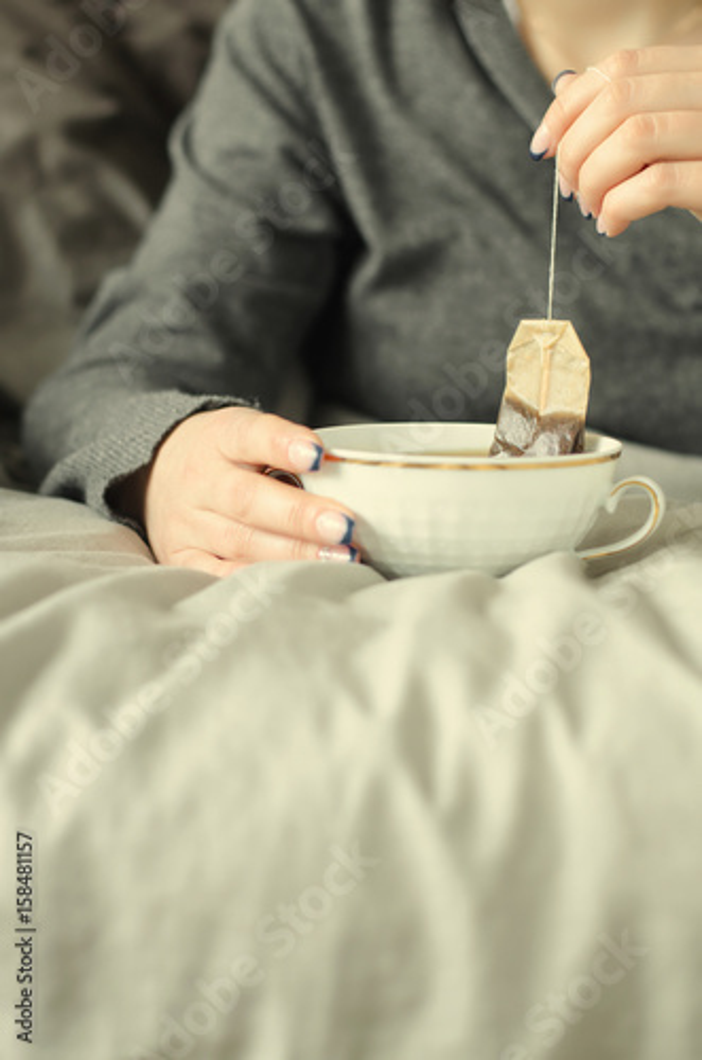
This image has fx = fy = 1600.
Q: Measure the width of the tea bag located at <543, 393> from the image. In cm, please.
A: ~3.2 cm
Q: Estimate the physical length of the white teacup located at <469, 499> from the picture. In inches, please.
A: ~5.0 in
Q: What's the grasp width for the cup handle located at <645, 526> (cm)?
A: ~2.2 cm
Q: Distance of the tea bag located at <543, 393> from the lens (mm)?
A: ~606 mm
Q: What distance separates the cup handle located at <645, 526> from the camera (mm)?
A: ~606 mm
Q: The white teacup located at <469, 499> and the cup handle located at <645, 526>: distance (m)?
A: ~0.088 m
